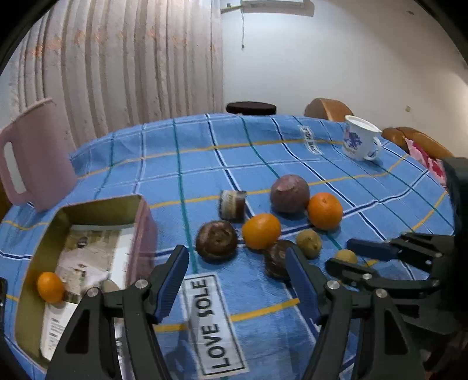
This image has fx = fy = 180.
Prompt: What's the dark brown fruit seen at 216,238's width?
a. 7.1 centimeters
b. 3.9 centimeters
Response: b.

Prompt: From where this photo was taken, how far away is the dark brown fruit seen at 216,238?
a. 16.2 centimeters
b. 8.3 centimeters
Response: a.

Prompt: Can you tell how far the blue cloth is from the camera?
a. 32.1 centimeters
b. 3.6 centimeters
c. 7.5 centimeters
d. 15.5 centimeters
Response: a.

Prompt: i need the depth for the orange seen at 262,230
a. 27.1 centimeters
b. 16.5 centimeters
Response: b.

